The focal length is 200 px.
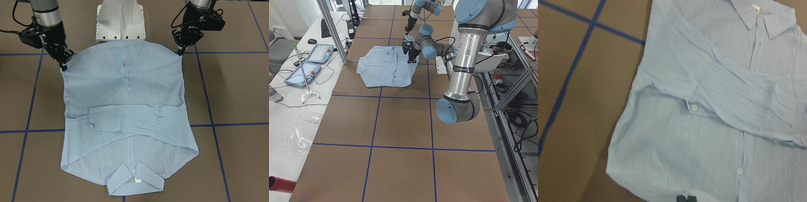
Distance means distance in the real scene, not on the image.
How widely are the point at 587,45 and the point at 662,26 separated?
15.1 cm

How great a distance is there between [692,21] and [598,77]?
0.767 ft

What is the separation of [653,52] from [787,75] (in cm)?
33.9

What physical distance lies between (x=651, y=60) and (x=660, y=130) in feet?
0.44

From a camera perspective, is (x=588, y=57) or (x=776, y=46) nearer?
(x=588, y=57)

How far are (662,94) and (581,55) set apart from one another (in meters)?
0.16

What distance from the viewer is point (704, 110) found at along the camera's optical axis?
1.278ft

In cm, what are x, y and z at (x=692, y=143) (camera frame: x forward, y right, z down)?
(36.3, 3.6, 7.7)

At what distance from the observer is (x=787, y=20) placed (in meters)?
0.52

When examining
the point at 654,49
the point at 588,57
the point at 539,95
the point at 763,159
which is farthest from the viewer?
the point at 763,159

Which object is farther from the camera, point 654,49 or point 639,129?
point 654,49

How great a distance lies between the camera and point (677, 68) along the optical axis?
0.39m

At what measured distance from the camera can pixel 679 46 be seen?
399mm

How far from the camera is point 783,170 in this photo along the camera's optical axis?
1.401 feet

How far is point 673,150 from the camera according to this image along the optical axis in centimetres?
35.0

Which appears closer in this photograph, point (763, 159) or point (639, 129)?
point (639, 129)

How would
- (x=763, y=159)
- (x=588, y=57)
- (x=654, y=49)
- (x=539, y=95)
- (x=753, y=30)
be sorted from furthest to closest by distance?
(x=753, y=30)
(x=763, y=159)
(x=654, y=49)
(x=588, y=57)
(x=539, y=95)

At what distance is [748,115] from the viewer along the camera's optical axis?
0.42 meters

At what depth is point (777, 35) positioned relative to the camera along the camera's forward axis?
501mm

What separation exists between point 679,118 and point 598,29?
227 millimetres

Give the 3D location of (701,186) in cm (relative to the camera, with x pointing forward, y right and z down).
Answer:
(35.5, 5.3, 15.3)

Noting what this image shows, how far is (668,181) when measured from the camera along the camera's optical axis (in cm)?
33.5

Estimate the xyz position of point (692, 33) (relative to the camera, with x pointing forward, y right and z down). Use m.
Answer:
(0.414, 0.042, -0.145)
